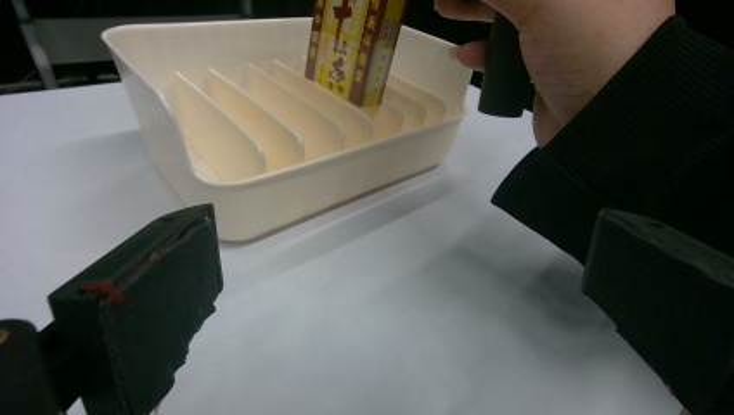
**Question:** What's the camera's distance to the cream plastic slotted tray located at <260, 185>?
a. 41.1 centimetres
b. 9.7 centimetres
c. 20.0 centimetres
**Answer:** c. 20.0 centimetres

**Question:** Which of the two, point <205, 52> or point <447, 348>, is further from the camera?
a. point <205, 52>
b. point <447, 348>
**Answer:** a. point <205, 52>

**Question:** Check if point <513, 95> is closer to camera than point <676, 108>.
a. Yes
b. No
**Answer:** b. No

